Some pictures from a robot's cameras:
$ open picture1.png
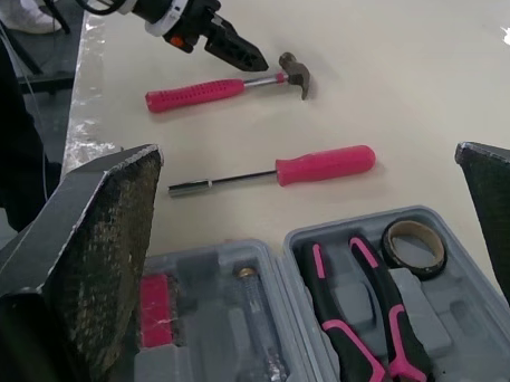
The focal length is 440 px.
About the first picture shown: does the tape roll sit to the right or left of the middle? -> right
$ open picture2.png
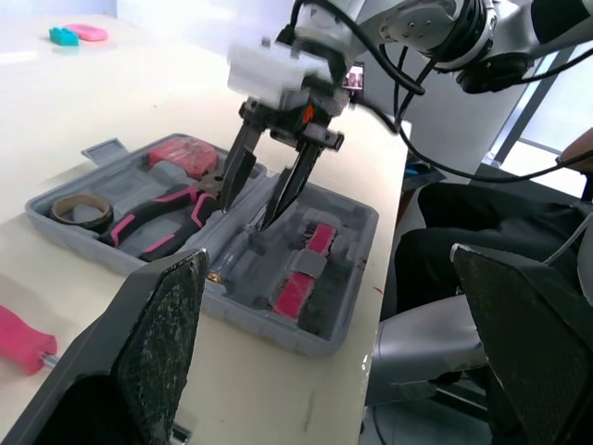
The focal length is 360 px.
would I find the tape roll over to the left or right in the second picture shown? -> left
